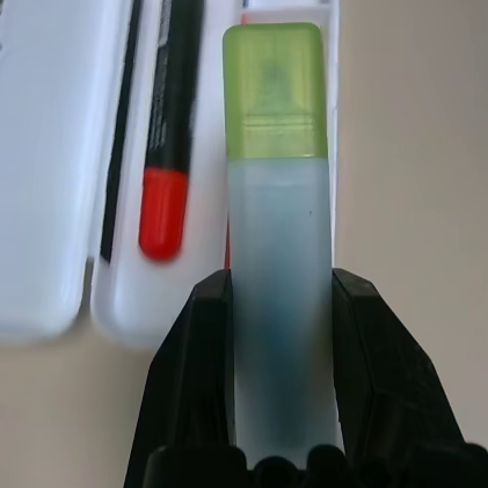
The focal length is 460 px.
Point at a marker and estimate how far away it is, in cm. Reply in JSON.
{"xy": [159, 182], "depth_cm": 16.9}
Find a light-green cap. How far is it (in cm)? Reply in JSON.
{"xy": [272, 60], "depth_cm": 10.8}
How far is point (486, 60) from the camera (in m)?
0.183
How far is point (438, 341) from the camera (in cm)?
16.0
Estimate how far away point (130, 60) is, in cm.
19.2
